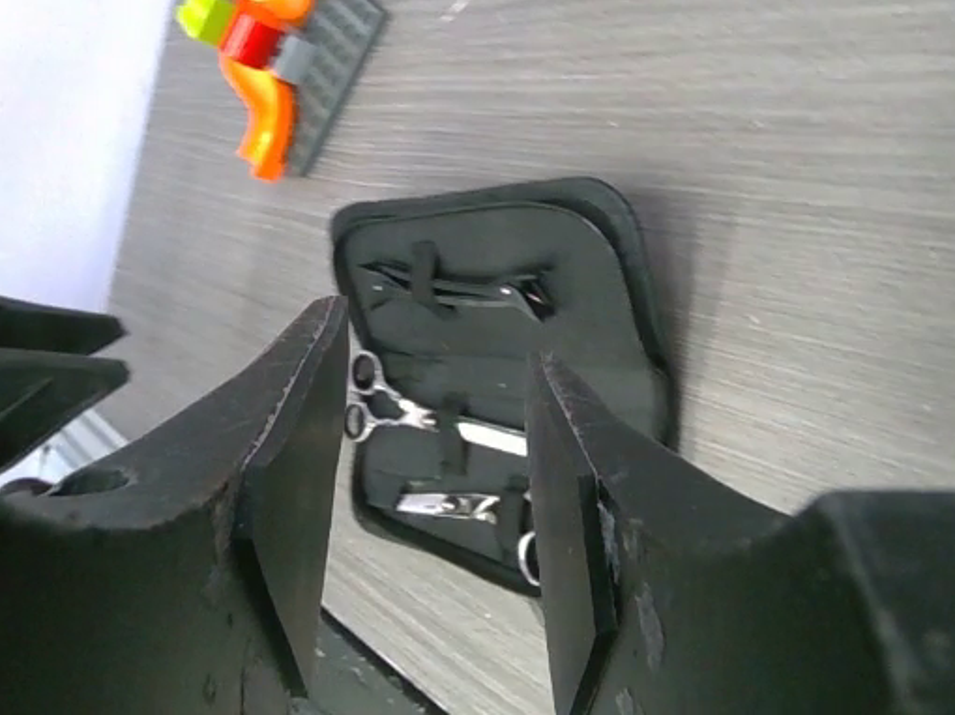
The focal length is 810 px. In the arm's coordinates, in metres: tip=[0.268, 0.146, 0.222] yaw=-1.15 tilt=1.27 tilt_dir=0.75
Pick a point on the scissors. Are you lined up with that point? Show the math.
Scissors: pixel (371, 423)
Where the gripper would land if lowered straight down: (444, 359)
Gap right in the picture ≈ 0.027 m (measured parallel to the ground, though from here the point appears left of the landing spot)
Gap up in the picture ≈ -0.014 m
Picture right, in the arm's axes = (cos(yaw), sin(yaw)) = (cos(-1.15), sin(-1.15)) = (0.408, -0.913)
Picture up, in the arm's axes = (-sin(yaw), cos(yaw)) = (0.913, 0.408)
Move = gap right × picture right + gap up × picture up = 0.027 × (0.408, -0.913) + (-0.014) × (0.913, 0.408) = (-0.002, -0.030) m
Goal = tip + move = (0.268, 0.146) + (-0.002, -0.030) = (0.266, 0.116) m
Length of the move = √((-0.002)² + (-0.030)²) = 0.030 m
Lined up (within 0.02 m)? 0.030 ≥ 0.02, so no
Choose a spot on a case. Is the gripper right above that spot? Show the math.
Case: pixel (499, 274)
Where the gripper would land if lowered straight down: (444, 359)
Gap right in the picture ≈ -0.147 m (measured parallel to the ground, though from here the point appears right of the landing spot)
Gap up in the picture ≈ 0.071 m
Picture right, in the arm's axes = (cos(yaw), sin(yaw)) = (cos(-1.15), sin(-1.15)) = (0.408, -0.913)
Picture up, in the arm's axes = (-sin(yaw), cos(yaw)) = (0.913, 0.408)
Move = gap right × picture right + gap up × picture up = -0.147 × (0.408, -0.913) + 0.071 × (0.913, 0.408) = (0.005, 0.163) m
Goal = tip + move = (0.268, 0.146) + (0.005, 0.163) = (0.273, 0.309) m
Length of the move = √(0.005² + 0.163²) = 0.163 m
Lined up (within 0.02 m)? 0.163 ≥ 0.02, so no
